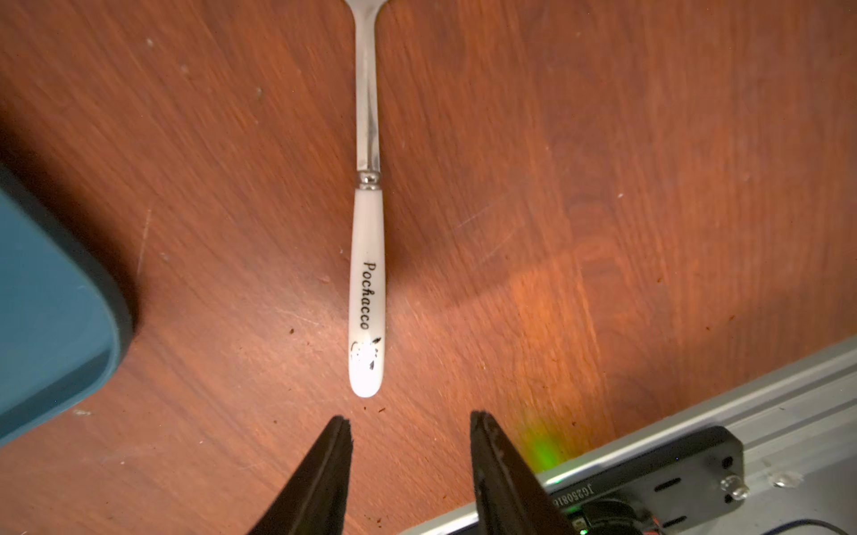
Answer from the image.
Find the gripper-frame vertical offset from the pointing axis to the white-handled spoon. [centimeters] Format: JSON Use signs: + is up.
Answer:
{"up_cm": 3.2}
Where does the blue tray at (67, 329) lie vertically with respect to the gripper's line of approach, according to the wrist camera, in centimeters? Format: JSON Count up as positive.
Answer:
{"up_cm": 1.9}
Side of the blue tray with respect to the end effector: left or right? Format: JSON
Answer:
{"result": "left"}
